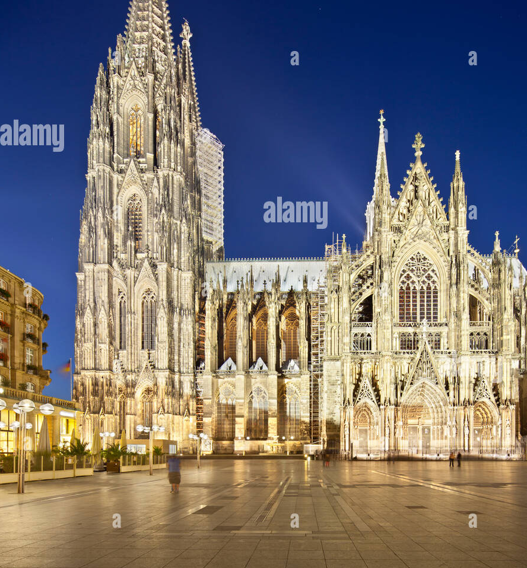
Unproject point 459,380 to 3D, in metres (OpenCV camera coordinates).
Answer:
(17.40, 8.60, 66.42)

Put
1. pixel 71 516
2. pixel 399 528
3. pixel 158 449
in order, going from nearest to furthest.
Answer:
pixel 399 528
pixel 71 516
pixel 158 449

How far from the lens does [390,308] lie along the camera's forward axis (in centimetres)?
6912

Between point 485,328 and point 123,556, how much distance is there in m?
61.2

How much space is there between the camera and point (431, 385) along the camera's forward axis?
6637 centimetres

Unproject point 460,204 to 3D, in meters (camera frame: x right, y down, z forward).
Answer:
(18.59, -7.45, 69.64)

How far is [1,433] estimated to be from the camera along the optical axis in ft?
151

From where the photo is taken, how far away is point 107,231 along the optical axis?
79211mm

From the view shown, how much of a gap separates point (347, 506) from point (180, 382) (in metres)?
58.3

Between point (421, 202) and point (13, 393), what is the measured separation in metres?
40.5

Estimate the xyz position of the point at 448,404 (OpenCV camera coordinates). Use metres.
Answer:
(16.19, 10.50, 65.71)

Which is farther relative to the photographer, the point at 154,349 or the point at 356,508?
the point at 154,349

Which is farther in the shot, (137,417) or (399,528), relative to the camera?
(137,417)

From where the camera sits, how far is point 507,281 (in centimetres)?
6796

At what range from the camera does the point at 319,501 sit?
23.5 meters

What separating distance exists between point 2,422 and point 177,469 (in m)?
18.1

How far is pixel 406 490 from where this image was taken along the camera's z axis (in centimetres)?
2786

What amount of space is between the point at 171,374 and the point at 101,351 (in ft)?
24.3

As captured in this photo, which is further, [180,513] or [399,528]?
[180,513]

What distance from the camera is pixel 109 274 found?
78.8m

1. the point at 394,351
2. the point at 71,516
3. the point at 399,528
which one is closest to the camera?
the point at 399,528

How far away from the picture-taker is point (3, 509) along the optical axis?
2081 centimetres

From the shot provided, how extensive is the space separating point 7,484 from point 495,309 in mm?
48592
